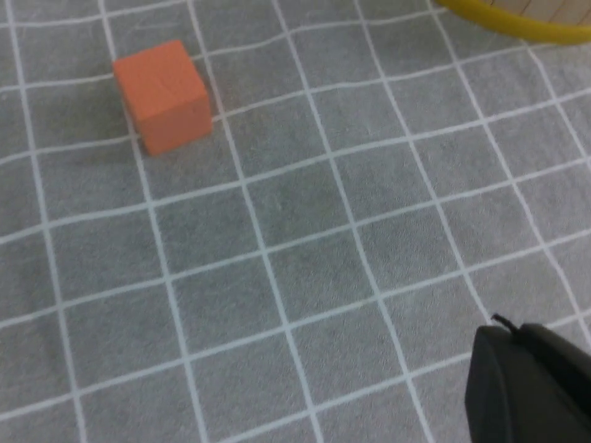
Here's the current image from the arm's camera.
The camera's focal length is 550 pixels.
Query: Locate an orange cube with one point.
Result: (162, 95)
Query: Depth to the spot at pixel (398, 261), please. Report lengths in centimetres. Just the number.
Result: 28.6
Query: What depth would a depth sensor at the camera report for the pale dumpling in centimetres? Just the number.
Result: not in the image
